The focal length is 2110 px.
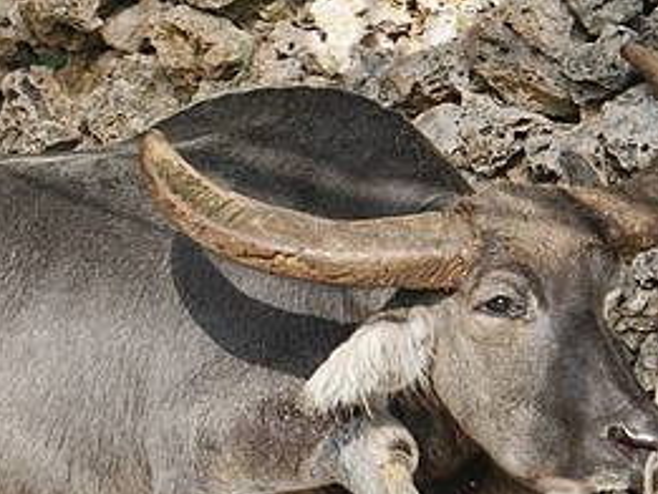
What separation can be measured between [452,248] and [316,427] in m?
0.56

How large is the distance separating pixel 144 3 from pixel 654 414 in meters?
3.72

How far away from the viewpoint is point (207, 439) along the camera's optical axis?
4.96 meters

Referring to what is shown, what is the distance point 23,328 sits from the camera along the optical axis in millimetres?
5252

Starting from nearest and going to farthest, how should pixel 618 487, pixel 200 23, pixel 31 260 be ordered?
pixel 618 487, pixel 31 260, pixel 200 23

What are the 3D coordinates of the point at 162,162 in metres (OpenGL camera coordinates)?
(-0.36, 0.18, -4.50)

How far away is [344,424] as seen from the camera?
482 centimetres

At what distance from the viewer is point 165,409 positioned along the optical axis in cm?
506

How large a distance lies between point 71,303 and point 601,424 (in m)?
1.49

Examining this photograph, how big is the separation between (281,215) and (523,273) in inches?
21.2

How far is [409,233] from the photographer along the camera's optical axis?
182 inches

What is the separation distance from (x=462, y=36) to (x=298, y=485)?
253 centimetres

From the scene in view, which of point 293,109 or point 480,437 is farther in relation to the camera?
point 293,109

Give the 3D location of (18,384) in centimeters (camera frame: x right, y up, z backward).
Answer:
(-77, -34, -521)

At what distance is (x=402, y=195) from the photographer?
16.9ft

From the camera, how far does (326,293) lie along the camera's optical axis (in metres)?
5.06

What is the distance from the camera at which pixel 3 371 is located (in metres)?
5.23

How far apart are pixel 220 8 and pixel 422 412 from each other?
2.87 m

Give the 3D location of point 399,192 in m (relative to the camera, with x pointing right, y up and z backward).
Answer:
(0.17, 0.13, -5.15)

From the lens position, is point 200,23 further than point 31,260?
Yes

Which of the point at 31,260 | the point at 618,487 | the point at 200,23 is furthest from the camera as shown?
the point at 200,23

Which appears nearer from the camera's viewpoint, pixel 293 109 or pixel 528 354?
pixel 528 354

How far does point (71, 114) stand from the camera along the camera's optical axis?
7.73 m
